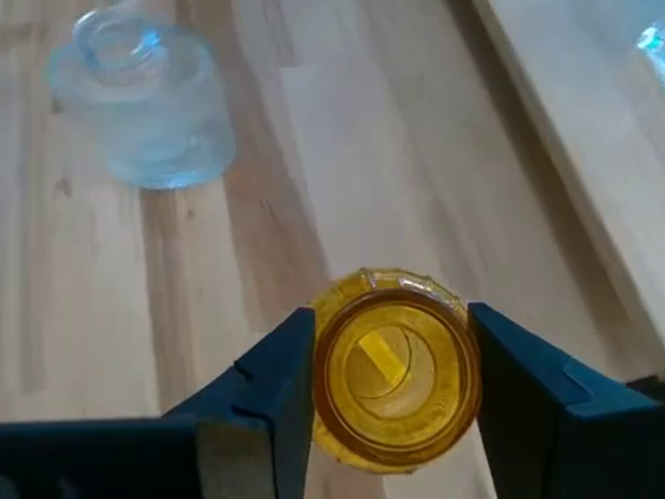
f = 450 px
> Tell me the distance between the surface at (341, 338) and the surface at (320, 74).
About 0.223 m.
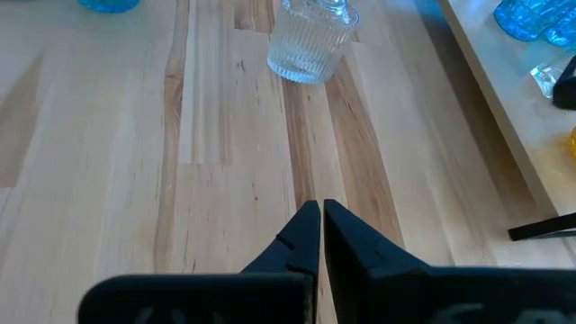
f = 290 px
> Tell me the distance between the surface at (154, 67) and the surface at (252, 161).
About 0.120 m.
